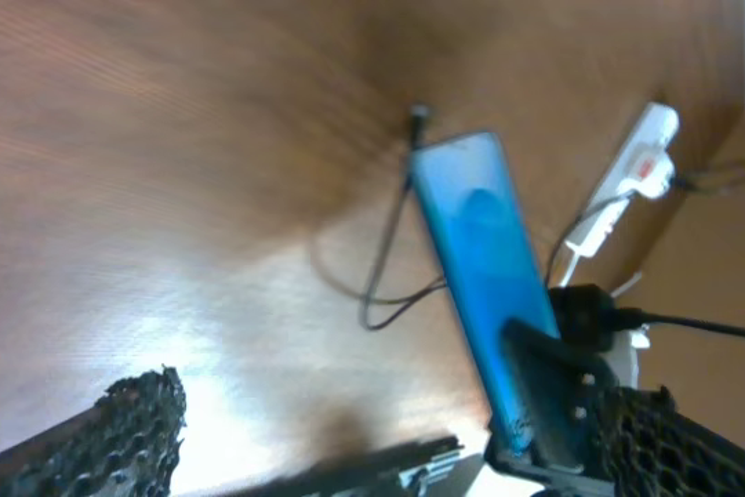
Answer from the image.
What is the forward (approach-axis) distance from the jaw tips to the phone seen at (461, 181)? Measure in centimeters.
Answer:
14.0 centimeters
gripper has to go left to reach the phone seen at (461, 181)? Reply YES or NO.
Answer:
NO
